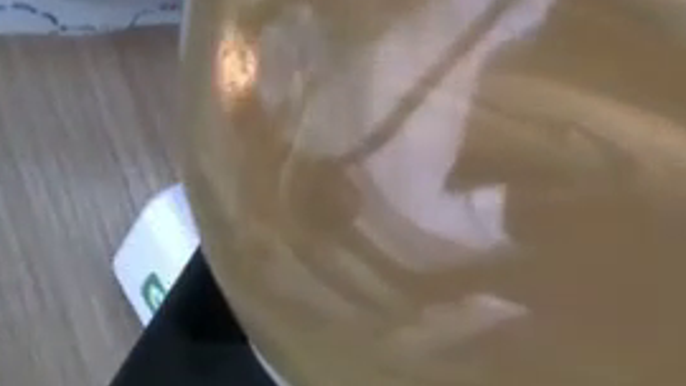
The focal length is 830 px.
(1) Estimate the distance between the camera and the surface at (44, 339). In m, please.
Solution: About 0.280 m from the camera.
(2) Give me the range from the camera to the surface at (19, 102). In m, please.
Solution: About 0.310 m from the camera.
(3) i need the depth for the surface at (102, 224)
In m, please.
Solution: I'd estimate 0.301 m.
